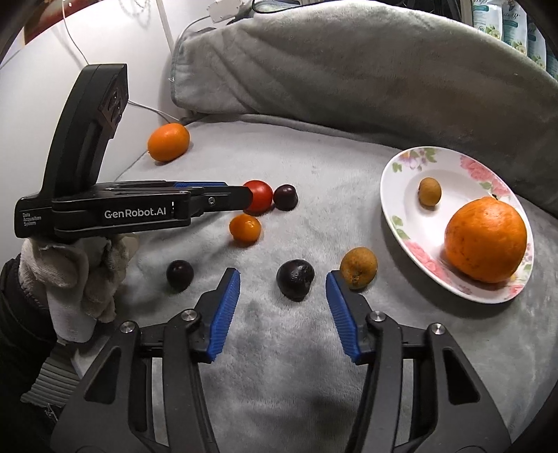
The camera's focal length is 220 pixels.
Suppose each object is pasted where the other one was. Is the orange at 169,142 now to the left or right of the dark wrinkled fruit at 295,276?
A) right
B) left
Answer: A
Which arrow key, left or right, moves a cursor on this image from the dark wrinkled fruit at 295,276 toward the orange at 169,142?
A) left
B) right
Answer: A
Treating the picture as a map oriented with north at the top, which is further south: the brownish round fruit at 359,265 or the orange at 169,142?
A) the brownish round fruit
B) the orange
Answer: A
